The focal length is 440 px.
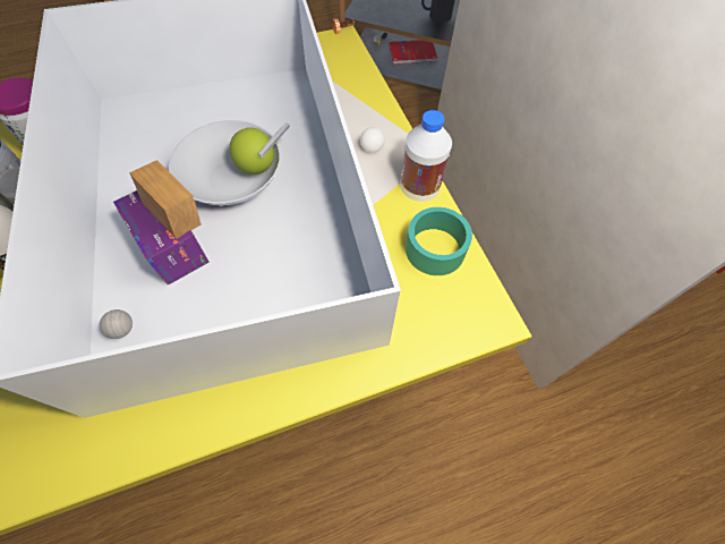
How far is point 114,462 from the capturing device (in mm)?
535

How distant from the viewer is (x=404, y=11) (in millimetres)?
1665

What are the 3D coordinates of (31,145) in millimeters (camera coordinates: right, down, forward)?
(-420, -160, 561)

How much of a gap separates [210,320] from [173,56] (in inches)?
19.85

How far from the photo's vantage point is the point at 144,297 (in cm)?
63.8

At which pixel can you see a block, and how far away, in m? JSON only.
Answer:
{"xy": [165, 198], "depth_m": 0.559}

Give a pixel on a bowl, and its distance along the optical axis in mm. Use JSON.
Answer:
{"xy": [215, 166], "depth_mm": 753}

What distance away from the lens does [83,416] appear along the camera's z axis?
55.3 centimetres

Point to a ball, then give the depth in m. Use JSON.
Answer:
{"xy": [372, 139], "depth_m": 0.747}

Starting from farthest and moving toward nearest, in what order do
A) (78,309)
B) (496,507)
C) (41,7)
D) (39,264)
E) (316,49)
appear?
1. (41,7)
2. (496,507)
3. (316,49)
4. (78,309)
5. (39,264)

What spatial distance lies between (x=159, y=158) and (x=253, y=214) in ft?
0.70

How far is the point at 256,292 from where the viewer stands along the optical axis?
64.4 centimetres

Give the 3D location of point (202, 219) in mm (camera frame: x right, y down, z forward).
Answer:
(-255, -84, 705)

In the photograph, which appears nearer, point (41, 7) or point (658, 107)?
point (658, 107)

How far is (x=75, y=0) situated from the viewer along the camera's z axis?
2040 millimetres

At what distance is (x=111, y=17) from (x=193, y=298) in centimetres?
48.6

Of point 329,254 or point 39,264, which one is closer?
point 39,264

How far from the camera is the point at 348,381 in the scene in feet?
1.93

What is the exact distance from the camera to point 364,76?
880mm

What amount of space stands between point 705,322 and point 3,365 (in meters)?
1.62
